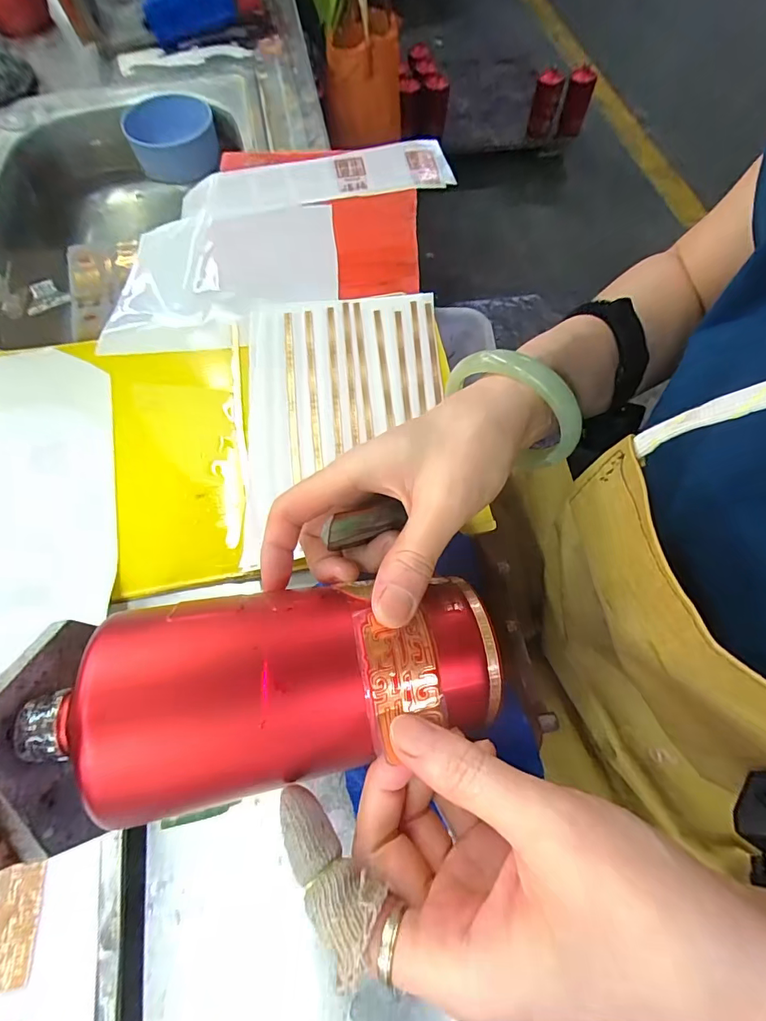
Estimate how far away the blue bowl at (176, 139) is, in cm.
58.3
